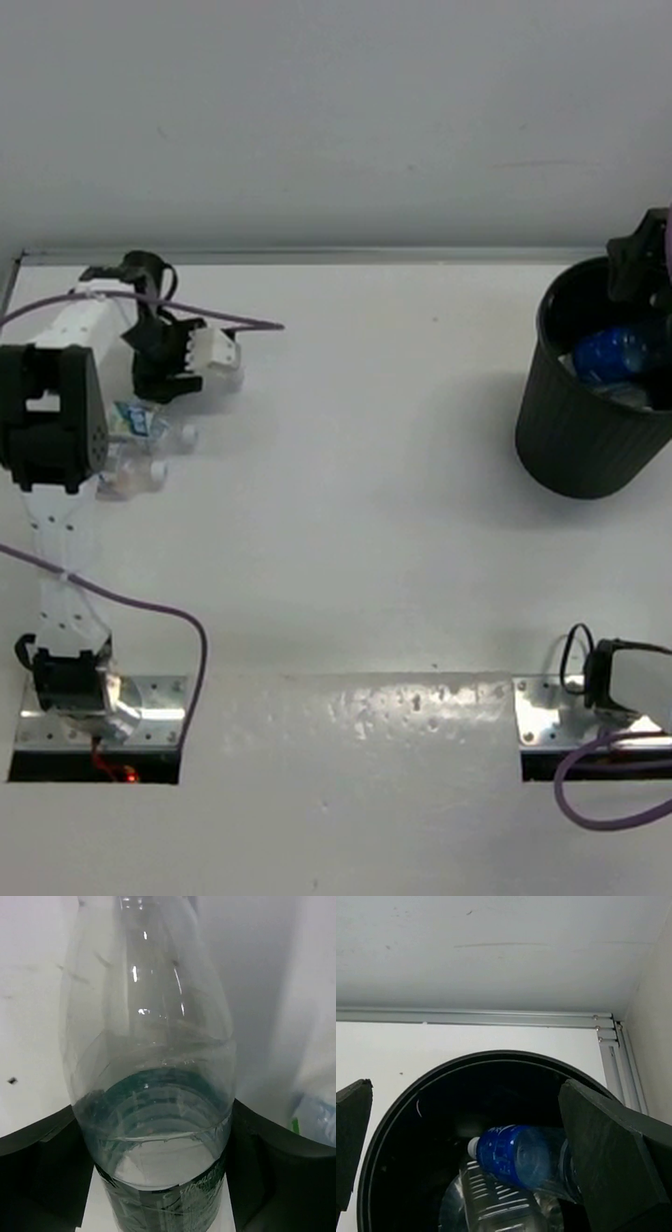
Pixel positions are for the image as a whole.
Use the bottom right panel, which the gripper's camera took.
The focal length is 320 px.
[request] How far laterally do the gripper fingers have to travel to be aligned with the blue-labelled bottle at (519, 1153)?
[reply] 2.1 in right.
[request] fingertips to the blue-labelled bottle at (519, 1153), forward component along the tool axis only?
[reply] 1.9 in.
